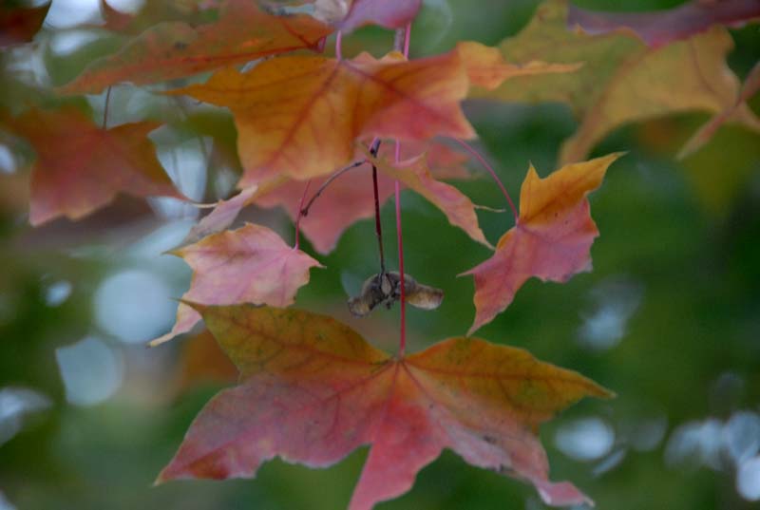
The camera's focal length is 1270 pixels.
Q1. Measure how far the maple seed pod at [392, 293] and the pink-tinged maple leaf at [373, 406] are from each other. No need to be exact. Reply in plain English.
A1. The real-world distance between the maple seed pod at [392, 293] and the pink-tinged maple leaf at [373, 406] is approximately 33 mm.

